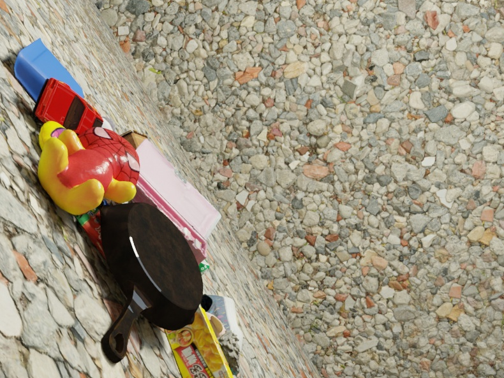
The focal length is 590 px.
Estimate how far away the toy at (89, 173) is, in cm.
92.4
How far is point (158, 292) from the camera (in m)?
0.871
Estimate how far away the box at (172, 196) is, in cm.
113.7
